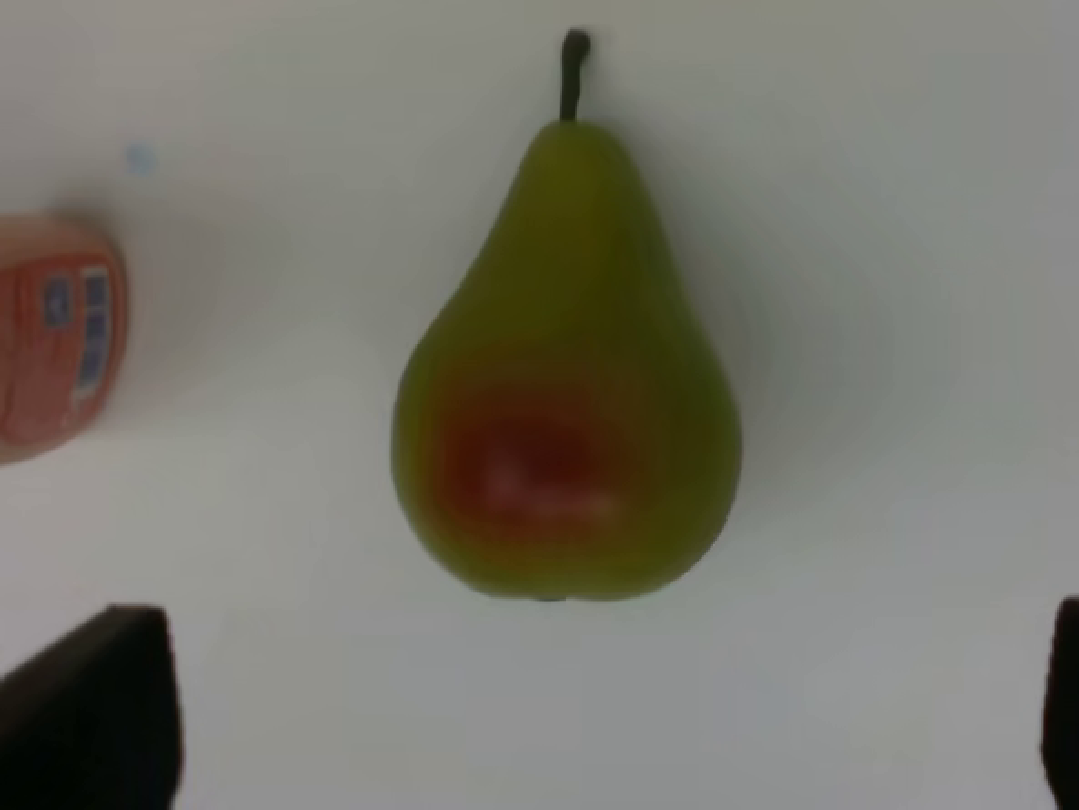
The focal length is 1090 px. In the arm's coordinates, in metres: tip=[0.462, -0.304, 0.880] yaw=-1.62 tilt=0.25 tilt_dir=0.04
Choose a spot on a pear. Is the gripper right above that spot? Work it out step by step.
Pear: at (564, 394)
Spot straight below the gripper: (616, 486)
Error right in the picture: about -0.010 m
Error up in the picture: about 0.017 m
Picture right, in the arm's axes = (cos(yaw), sin(yaw)) = (cos(-1.62), sin(-1.62)) = (-0.049, -0.999)
Picture up, in the arm's axes = (-sin(yaw), cos(yaw)) = (0.999, -0.049)
Move = error right * picture right + error up * picture up = -0.010 * (-0.049, -0.999) + 0.017 * (0.999, -0.049) = (0.017, 0.009) m
Target = tip + move = (0.462, -0.304) + (0.017, 0.009) = (0.479, -0.295) m
Distance to move = sqrt(0.017^2 + 0.009^2) = 0.019 m
Lined up (within 0.02 m)? 0.019 < 0.02, so yes
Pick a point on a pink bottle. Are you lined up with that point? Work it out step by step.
Pink bottle: at (57, 337)
Spot straight below the gripper: (616, 486)
Error right in the picture: about -0.120 m
Error up in the picture: about 0.023 m
Picture right, in the arm's axes = (cos(yaw), sin(yaw)) = (cos(-1.62), sin(-1.62)) = (-0.049, -0.999)
Picture up, in the arm's axes = (-sin(yaw), cos(yaw)) = (0.999, -0.049)
Move = error right * picture right + error up * picture up = -0.120 * (-0.049, -0.999) + 0.023 * (0.999, -0.049) = (0.029, 0.119) m
Target = tip + move = (0.462, -0.304) + (0.029, 0.119) = (0.491, -0.185) m
Distance to move = sqrt(0.029^2 + 0.119^2) = 0.122 m
Lined up (within 0.02 m)? 0.122 >= 0.02, so no
